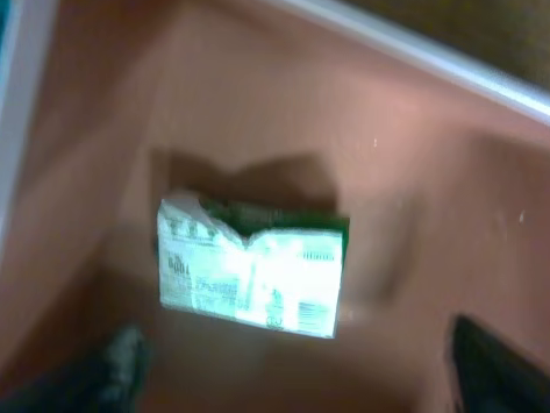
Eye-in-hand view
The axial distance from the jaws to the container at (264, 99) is 11 cm.
